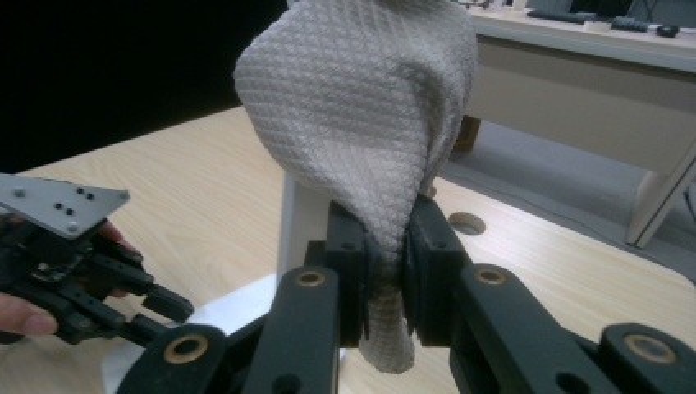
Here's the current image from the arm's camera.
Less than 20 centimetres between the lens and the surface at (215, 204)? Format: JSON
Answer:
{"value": false}
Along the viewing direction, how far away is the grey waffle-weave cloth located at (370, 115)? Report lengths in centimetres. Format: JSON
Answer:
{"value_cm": 8.5}
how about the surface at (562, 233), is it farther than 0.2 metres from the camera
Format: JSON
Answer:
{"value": true}
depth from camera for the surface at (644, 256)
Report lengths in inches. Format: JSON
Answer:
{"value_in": 56.0}
